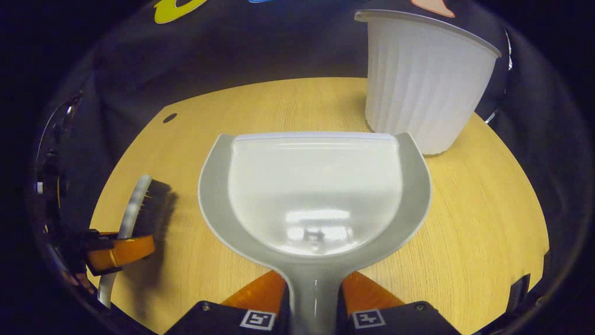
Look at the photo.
The z-distance from the camera to the bin at (425, 79) is 15.3 centimeters.
Looking at the spot at (411, 73) and the spot at (301, 74), what sits nearer the lens is the spot at (411, 73).
The spot at (422, 145) and the spot at (335, 128) differ in depth, and the closer of them is the spot at (422, 145).
Given the spot at (210, 109) and the spot at (417, 298), the farther one from the lens is the spot at (210, 109).
From where the picture was taken, the spot at (264, 177) is about 18.0 centimeters away.
